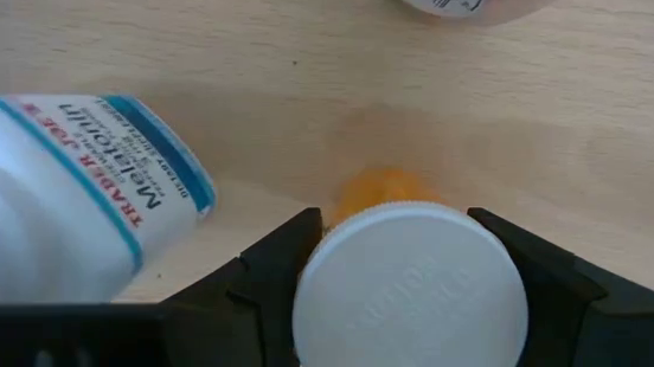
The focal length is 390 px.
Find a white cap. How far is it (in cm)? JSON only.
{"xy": [410, 301], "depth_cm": 7.6}
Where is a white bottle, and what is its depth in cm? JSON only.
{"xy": [100, 190], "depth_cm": 8.1}
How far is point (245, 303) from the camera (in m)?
0.057
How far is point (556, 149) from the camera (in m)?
0.138
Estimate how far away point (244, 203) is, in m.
0.137
